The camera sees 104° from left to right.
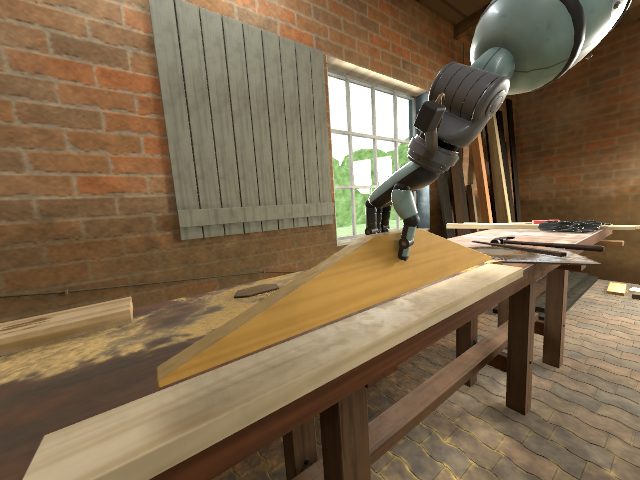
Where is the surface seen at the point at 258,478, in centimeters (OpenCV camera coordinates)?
(-23.3, 90.2, 93.9)

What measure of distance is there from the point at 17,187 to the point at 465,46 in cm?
342.1

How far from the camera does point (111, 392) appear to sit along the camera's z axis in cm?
28.6

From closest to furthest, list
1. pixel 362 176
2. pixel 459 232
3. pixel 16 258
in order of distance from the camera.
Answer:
pixel 16 258, pixel 459 232, pixel 362 176

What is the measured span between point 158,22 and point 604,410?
2617 millimetres

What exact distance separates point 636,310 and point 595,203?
130.5 cm

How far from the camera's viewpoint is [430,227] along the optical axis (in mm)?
2315

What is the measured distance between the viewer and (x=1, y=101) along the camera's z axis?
2.784 feet

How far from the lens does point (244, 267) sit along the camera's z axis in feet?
4.45

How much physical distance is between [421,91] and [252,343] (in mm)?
2553

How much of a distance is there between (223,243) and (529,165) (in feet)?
12.60

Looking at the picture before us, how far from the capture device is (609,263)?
2.73 m

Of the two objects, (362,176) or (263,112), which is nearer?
(263,112)

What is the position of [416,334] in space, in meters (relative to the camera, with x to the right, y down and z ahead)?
(0.157, 0.154, 0.404)

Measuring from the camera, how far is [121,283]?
3.487 ft

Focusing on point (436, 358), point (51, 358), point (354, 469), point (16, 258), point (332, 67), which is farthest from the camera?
point (332, 67)

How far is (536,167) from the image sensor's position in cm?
313.3

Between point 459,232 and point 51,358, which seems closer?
point 51,358

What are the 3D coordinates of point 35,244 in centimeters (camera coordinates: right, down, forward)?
(-104.8, 1.7, 91.5)

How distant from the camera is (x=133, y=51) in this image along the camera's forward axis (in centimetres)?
103.5

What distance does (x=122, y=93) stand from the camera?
1024mm

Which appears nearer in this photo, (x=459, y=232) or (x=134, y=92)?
(x=134, y=92)

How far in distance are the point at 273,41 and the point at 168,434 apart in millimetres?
1684
